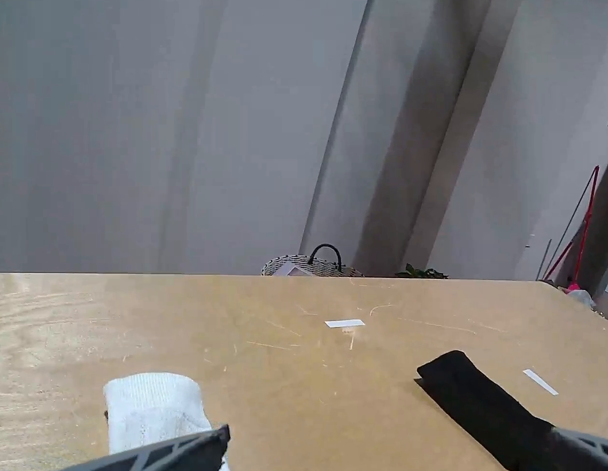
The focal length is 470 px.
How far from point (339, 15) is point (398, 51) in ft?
1.55

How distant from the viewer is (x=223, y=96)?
64.81 inches

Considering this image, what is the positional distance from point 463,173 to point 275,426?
2206 mm

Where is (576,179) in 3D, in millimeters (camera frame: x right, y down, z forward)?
(1967, -462, 3191)

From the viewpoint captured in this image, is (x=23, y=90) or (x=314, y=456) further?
(x=23, y=90)

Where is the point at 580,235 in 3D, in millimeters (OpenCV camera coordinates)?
(2260, -55, 3558)

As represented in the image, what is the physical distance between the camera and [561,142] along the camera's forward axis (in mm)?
2585

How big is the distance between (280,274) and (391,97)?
103.0 centimetres

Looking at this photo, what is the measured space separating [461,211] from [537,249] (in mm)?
1247

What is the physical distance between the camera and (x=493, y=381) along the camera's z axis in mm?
425

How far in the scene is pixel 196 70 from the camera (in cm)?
165.2

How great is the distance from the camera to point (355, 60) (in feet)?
6.57

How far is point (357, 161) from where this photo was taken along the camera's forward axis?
2.19m

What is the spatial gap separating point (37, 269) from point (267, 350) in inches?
62.91

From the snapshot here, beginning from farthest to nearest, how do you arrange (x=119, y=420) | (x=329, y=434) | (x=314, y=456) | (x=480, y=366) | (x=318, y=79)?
(x=318, y=79) > (x=480, y=366) > (x=329, y=434) > (x=314, y=456) > (x=119, y=420)

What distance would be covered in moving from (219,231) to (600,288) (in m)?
3.60

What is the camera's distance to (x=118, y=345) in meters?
0.35

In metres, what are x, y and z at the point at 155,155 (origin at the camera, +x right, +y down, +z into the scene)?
(-0.527, -0.286, 1.761)

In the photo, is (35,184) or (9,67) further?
(35,184)

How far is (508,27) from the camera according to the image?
2.10 m

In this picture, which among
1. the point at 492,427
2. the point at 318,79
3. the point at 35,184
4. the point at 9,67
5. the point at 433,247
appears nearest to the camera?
the point at 492,427

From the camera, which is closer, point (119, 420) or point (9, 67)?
point (119, 420)

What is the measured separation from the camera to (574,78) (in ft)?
7.96
